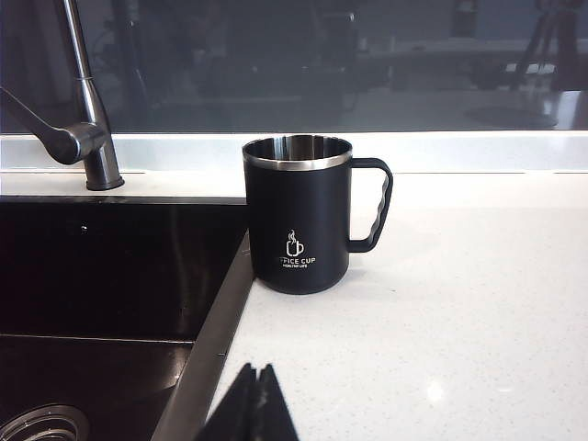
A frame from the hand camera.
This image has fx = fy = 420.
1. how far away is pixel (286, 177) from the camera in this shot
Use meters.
It's about 0.265 m away.
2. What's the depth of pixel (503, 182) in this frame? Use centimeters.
Around 55.4 cm.
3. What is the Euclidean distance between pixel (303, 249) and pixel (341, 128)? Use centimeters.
My estimate is 36.0 cm.
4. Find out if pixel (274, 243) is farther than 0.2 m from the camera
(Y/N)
Y
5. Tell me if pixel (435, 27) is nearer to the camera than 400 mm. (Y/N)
N
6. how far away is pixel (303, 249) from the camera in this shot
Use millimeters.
That's 289 mm.
